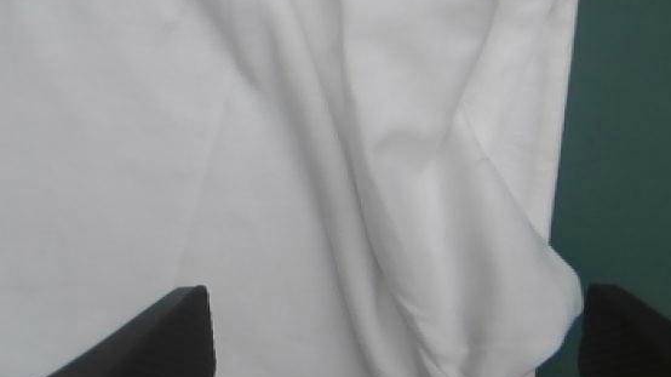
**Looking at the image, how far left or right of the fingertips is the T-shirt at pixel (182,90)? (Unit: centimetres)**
8.9 centimetres to the left

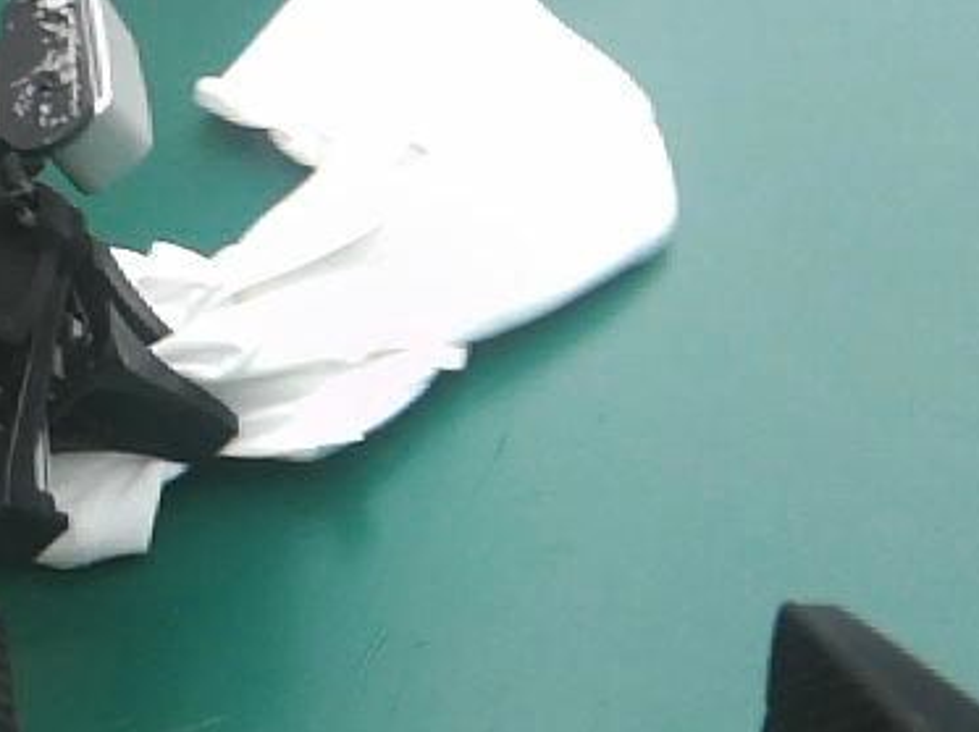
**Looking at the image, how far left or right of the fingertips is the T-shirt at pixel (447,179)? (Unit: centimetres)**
3.0 centimetres to the right

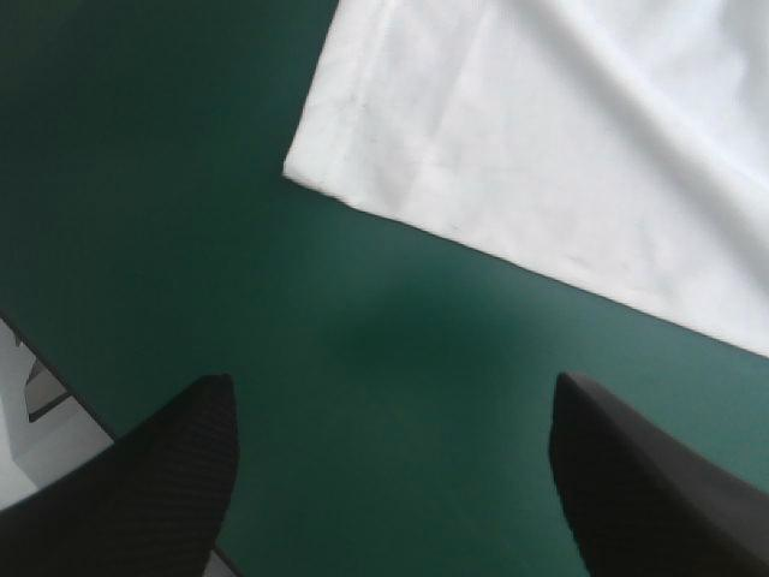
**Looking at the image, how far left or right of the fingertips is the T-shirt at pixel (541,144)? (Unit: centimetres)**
5.9 centimetres to the right

